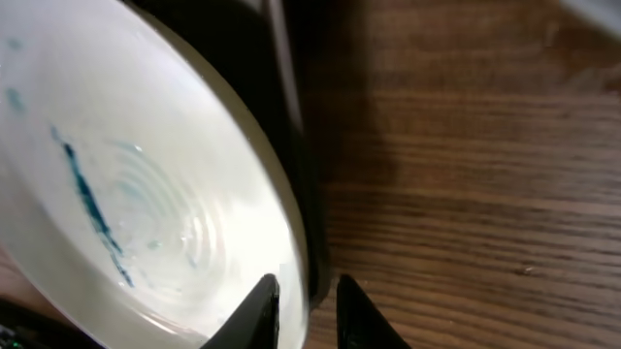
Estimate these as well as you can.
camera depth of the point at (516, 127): 8 centimetres
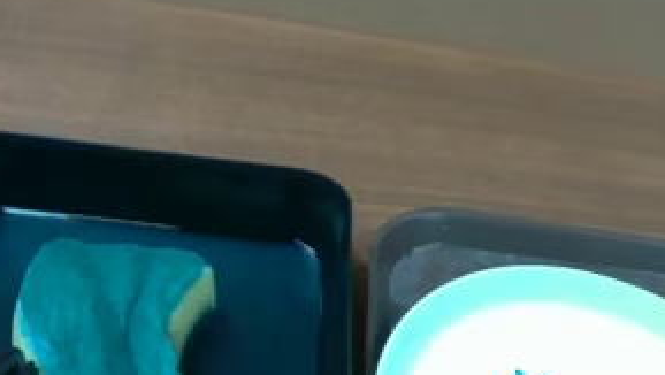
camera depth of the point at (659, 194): 48 centimetres
